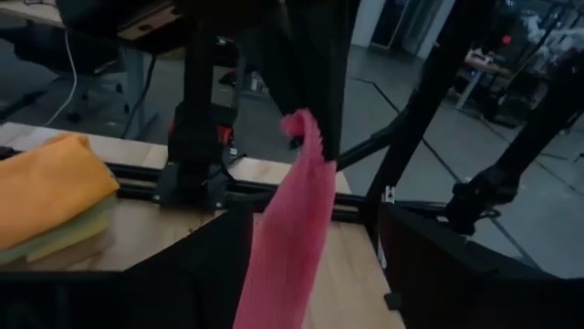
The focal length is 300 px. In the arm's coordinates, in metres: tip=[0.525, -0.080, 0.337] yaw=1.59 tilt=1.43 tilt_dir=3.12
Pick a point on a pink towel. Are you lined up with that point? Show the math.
Pink towel: at (290, 228)
Where the gripper would land if lowered vertically: (303, 266)
Error right in the image ≈ -0.008 m
Error up in the image ≈ 0.010 m
Image right, in the arm's axes = (cos(yaw), sin(yaw)) = (cos(1.59), sin(1.59)) = (-0.019, 1.000)
Image up, in the arm's axes = (-sin(yaw), cos(yaw)) = (-1.000, -0.019)
Move = error right · image right + error up · image up = -0.008 · (-0.019, 1.000) + 0.010 · (-1.000, -0.019) = (-0.010, -0.008) m
Target = tip + move = (0.525, -0.080) + (-0.010, -0.008) = (0.515, -0.088) m
Length of the move = √((-0.010)² + (-0.008)²) = 0.013 m
Lined up (within 0.02 m)? 0.013 < 0.02, so yes
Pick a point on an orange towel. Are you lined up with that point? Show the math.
Orange towel: at (57, 179)
Where the gripper would land if lowered vertically: (303, 266)
Error right in the image ≈ -0.262 m
Error up in the image ≈ 0.220 m
Image right, in the arm's axes = (cos(yaw), sin(yaw)) = (cos(1.59), sin(1.59)) = (-0.019, 1.000)
Image up, in the arm's axes = (-sin(yaw), cos(yaw)) = (-1.000, -0.019)
Move = error right · image right + error up · image up = -0.262 · (-0.019, 1.000) + 0.220 · (-1.000, -0.019) = (-0.215, -0.266) m
Target = tip + move = (0.525, -0.080) + (-0.215, -0.266) = (0.310, -0.346) m
Length of the move = √((-0.215)² + (-0.266)²) = 0.342 m
Lined up (within 0.02 m)? 0.342 ≥ 0.02, so no
